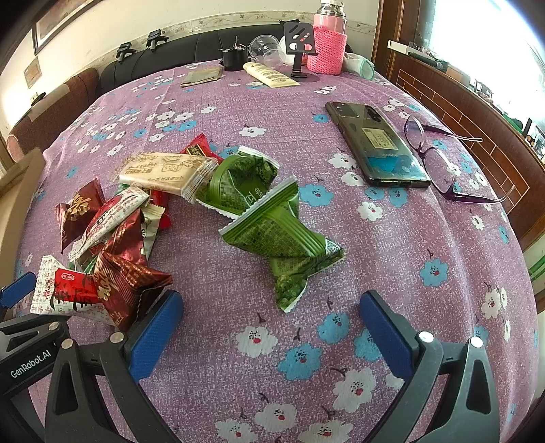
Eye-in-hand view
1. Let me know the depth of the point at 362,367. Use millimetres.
~87 mm
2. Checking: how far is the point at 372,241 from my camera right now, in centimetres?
~13.1 cm
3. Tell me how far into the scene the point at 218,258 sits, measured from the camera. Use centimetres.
~12.7 cm
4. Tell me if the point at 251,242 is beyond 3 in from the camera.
Yep
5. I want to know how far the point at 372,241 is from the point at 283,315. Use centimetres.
~7.7 cm
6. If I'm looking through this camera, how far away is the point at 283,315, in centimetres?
~10.7 cm
